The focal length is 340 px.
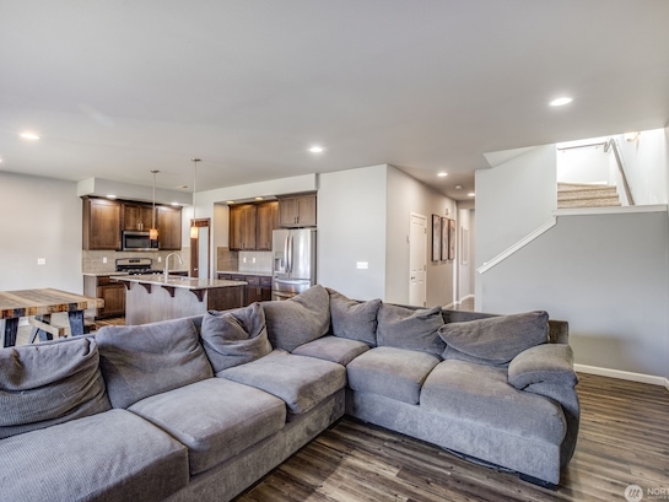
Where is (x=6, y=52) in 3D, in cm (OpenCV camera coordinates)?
(-211, -128, 216)

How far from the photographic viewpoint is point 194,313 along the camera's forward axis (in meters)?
4.20

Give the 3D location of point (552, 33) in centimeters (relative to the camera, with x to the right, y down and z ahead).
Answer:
(128, -127, 208)

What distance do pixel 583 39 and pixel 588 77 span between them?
598 mm

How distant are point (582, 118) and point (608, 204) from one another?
8.09 ft

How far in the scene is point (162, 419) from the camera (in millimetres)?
1707

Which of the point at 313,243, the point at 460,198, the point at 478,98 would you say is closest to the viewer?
the point at 478,98

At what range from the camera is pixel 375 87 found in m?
2.72

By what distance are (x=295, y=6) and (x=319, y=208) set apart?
4.03 metres

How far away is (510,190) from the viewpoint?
17.1ft

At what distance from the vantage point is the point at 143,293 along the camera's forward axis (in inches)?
193

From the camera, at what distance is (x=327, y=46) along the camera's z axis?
2162mm

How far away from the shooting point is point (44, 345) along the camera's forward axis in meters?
1.82

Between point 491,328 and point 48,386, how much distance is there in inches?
112

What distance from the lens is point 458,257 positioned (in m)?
8.75

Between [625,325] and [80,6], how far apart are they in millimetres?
5293

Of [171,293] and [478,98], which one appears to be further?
[171,293]

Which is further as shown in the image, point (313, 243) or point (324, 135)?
point (313, 243)

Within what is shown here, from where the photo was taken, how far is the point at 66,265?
6.21 m

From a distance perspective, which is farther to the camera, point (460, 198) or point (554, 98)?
point (460, 198)

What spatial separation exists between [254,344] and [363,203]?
10.6 ft

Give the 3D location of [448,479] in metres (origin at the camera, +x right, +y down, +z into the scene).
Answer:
(0.67, 1.35, 2.05)

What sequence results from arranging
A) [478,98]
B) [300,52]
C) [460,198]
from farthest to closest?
[460,198] > [478,98] > [300,52]
